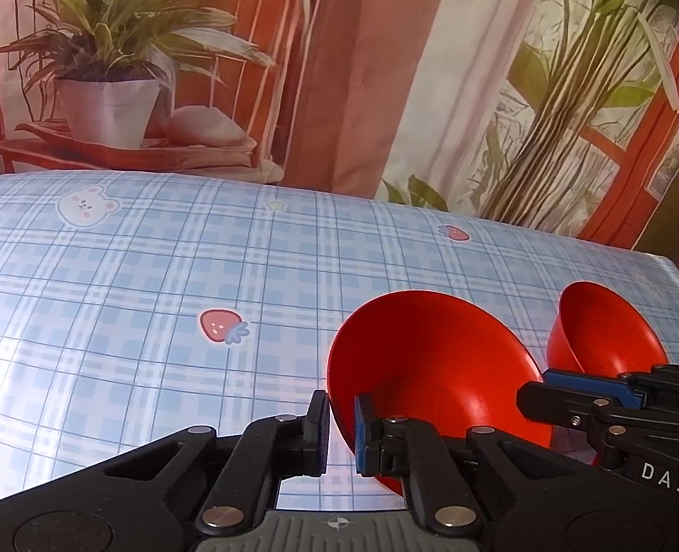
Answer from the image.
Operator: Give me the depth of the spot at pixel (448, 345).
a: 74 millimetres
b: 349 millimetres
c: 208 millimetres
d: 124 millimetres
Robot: c
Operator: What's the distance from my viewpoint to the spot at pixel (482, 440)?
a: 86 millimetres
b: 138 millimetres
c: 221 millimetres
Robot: a
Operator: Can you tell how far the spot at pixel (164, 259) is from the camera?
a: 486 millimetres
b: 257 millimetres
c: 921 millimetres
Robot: b
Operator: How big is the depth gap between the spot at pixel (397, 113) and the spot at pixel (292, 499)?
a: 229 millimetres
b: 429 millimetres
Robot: a
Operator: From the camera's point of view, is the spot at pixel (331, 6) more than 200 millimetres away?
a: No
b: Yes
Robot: b
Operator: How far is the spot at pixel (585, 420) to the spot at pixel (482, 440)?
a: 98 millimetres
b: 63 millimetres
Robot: a
